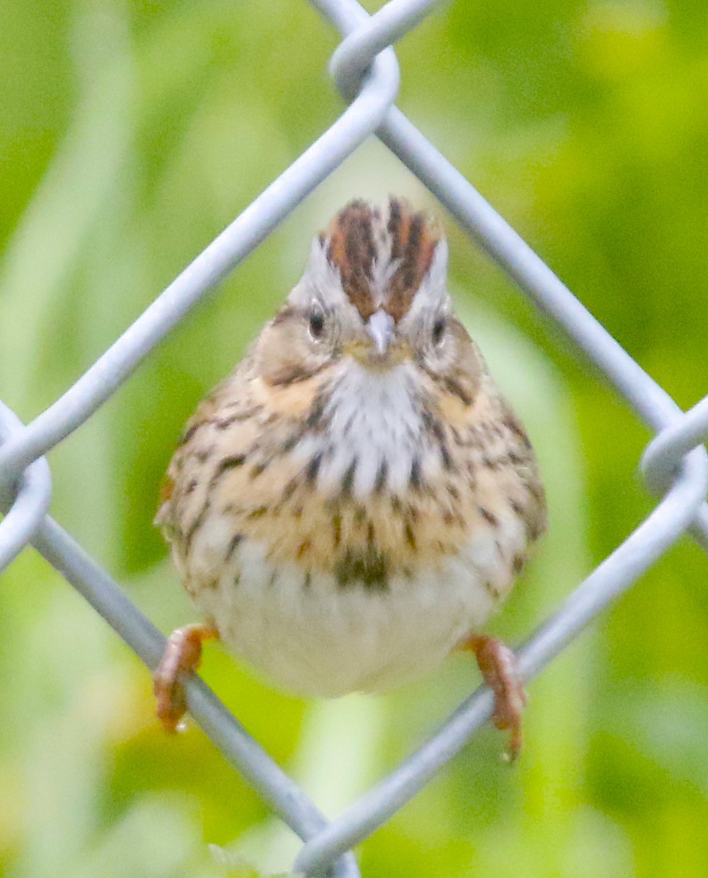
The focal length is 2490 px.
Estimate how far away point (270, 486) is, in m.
0.278
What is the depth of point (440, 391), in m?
0.278
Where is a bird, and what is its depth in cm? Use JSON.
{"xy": [356, 481], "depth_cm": 27.5}
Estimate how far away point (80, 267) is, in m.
0.350
